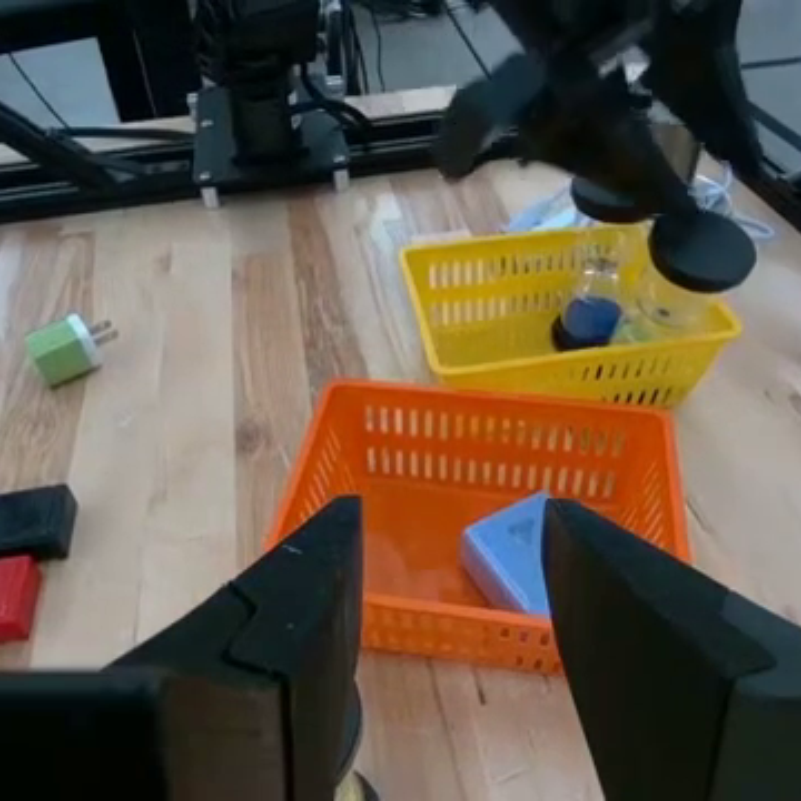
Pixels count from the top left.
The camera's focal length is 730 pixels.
With y measured upward from the image's bottom edge, which of the black block at <16, 523> or the green charger comes first when sorting by y ascending?
[A] the black block [B] the green charger
A
To bring the green charger to the middle of the view, should the image content be dragged right or left?
[A] left [B] right
B
If only the right half of the picture were blacked out, would the green charger be mostly blacked out too?
[A] yes [B] no
B
